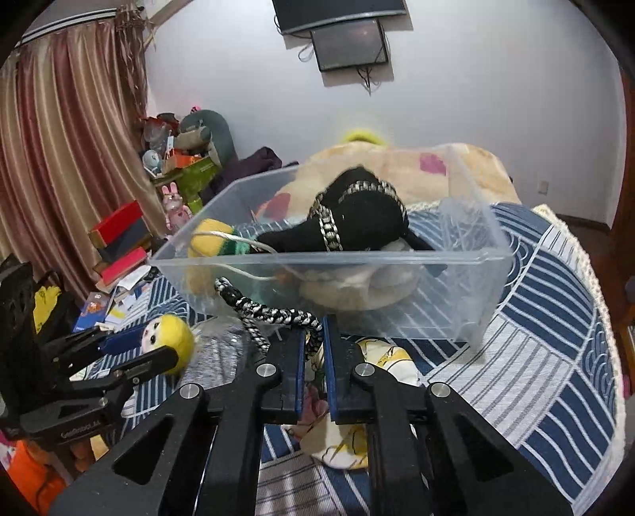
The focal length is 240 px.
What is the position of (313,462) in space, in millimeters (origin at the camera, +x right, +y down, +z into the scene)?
(2, 106, 100)

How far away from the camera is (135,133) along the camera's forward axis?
1.432 metres

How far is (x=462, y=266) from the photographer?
0.289ft

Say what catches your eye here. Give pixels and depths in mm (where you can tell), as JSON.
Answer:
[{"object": "black plush", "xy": [357, 214], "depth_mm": 122}, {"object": "black-and-white braided hair tie", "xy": [274, 315]}, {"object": "large beige plush", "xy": [380, 167], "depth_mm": 227}, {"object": "clear plastic box", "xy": [317, 260]}]

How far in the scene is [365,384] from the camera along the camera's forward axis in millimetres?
71

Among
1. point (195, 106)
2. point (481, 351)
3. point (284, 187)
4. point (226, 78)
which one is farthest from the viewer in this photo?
point (195, 106)

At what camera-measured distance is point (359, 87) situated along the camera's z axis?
1.136m

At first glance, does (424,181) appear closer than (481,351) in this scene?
No

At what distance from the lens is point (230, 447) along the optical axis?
0.151ft

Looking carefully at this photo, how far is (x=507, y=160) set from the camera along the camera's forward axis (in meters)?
1.051

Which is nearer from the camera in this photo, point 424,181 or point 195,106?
point 424,181

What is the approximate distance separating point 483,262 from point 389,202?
2.46 inches

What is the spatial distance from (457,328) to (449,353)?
0.019 meters

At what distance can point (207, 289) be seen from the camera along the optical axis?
178 mm

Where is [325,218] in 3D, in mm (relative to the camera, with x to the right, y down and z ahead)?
(7, -23, 121)

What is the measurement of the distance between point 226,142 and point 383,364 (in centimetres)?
177.8

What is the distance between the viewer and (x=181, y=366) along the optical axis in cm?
15.9

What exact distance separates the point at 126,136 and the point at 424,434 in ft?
7.031
